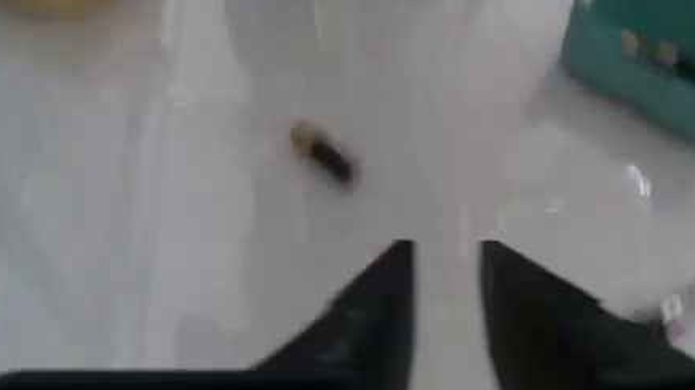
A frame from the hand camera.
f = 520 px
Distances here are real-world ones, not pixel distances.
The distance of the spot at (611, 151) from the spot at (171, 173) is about 27.9 centimetres.
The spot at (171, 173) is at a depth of 29.6 centimetres.
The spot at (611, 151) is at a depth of 33.6 centimetres.
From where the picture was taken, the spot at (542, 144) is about 33.4 centimetres away.
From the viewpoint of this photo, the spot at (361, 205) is 29.3 centimetres away.
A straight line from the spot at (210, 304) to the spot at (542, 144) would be 22.7 centimetres long.
